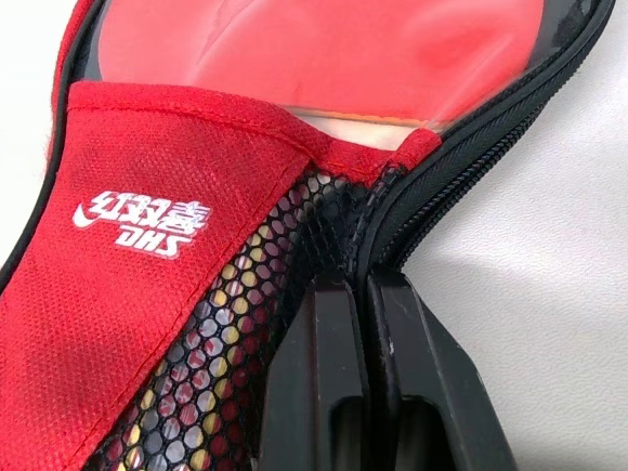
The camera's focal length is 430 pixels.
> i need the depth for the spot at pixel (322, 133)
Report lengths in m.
Close to 0.111 m.
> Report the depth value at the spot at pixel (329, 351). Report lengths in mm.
That's 65 mm.
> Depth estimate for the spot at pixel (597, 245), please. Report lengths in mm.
Its depth is about 109 mm.
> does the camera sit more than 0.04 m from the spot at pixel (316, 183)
yes
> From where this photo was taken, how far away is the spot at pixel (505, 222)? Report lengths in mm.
Around 115 mm.
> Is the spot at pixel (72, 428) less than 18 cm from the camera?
yes
